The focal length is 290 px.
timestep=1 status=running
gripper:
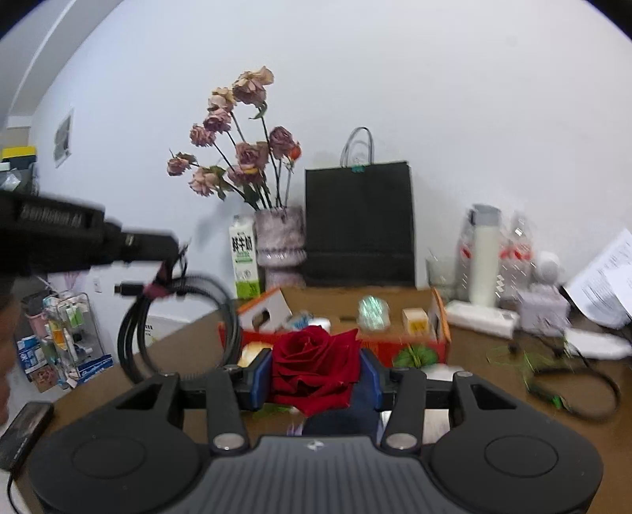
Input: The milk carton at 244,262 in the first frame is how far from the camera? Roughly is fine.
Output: 79 cm
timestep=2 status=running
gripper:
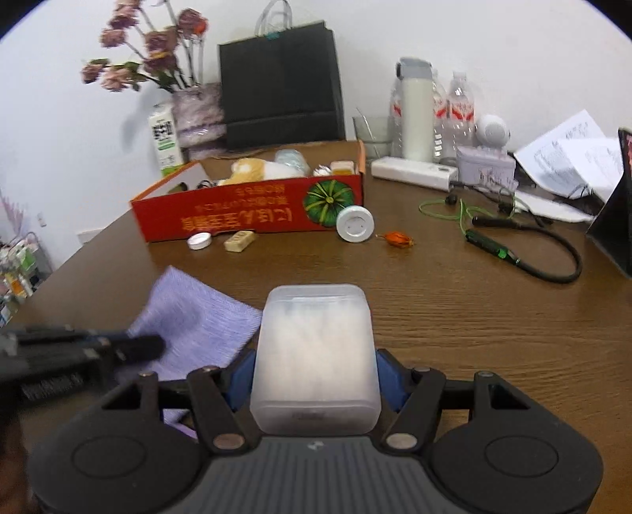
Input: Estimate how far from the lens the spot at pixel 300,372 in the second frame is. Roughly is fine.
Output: 11 cm
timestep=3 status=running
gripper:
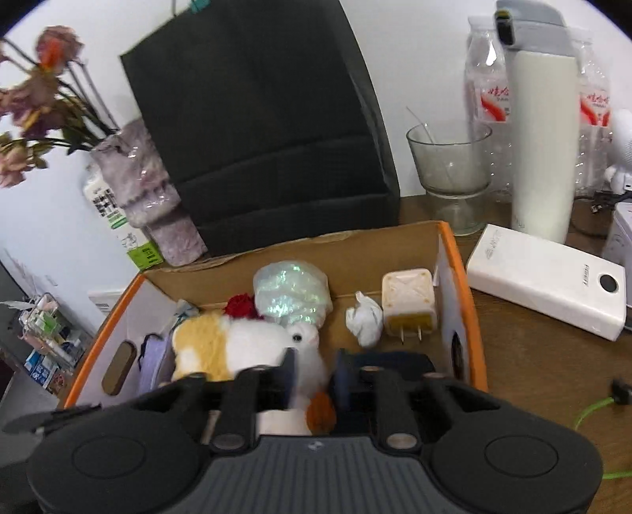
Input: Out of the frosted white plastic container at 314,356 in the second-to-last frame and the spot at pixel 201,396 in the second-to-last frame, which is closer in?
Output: the spot at pixel 201,396 in the second-to-last frame
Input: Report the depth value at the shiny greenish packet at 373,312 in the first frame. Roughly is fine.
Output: 51 cm
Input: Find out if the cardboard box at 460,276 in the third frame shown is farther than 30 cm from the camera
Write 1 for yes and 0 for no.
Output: 0
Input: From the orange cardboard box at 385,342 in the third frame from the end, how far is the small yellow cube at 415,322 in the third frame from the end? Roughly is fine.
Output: 17 cm
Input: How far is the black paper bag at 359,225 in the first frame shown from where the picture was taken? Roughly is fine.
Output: 65 cm
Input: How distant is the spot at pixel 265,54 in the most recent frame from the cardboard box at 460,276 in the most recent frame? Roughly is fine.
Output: 24 cm
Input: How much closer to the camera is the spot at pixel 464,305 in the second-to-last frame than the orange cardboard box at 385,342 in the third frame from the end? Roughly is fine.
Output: 13 cm
